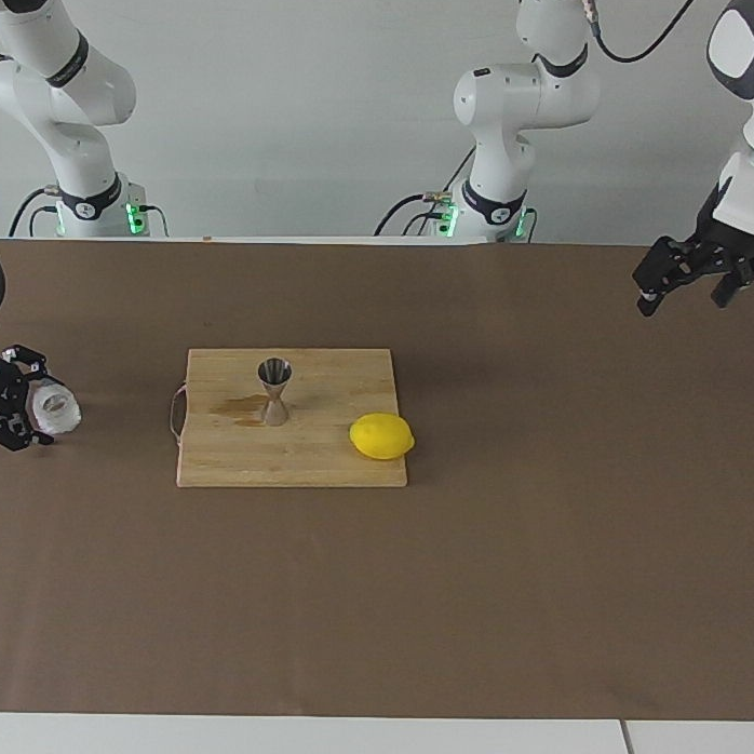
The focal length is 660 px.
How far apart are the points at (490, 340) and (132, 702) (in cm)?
76.5
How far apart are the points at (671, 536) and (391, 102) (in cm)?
123.5
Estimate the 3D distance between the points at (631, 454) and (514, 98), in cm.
60.6
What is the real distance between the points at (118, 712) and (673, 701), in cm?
66.4
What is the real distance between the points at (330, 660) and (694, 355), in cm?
78.7
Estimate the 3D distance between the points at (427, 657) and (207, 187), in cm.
146.8
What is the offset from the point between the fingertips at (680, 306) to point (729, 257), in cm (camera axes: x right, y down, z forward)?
0.6, -4.3, -7.5
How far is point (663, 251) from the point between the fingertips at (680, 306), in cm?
11.6
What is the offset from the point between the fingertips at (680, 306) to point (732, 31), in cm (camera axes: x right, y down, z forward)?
-5.4, -22.8, -16.7
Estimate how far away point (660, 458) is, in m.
0.988
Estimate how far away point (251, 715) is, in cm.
78.2
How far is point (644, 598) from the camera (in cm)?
86.5
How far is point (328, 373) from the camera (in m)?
1.054
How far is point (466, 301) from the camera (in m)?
1.171
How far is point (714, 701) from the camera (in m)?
0.799
